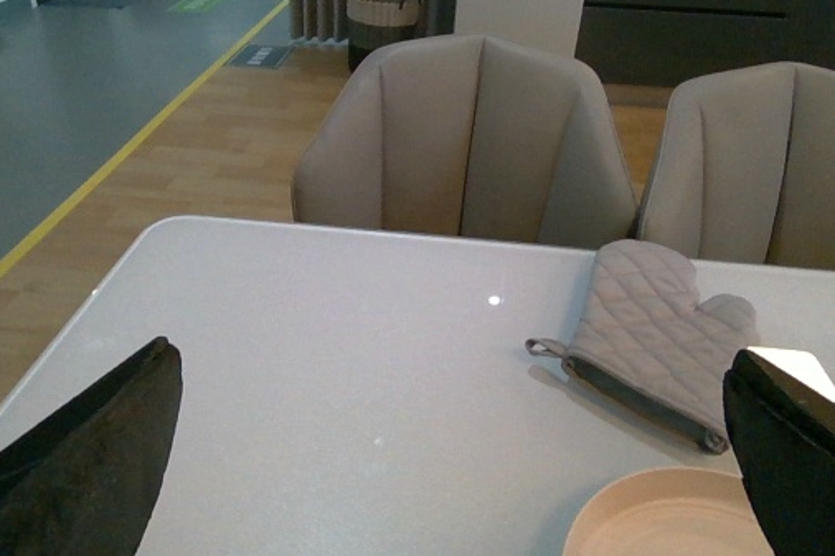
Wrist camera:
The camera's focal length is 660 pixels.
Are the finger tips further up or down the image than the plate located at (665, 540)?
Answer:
up
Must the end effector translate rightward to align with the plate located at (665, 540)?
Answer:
yes
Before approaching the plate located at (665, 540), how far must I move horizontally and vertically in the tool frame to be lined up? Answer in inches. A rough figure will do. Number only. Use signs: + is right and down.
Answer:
7, 13
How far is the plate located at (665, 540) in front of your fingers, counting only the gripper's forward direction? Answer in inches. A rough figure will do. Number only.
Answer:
8
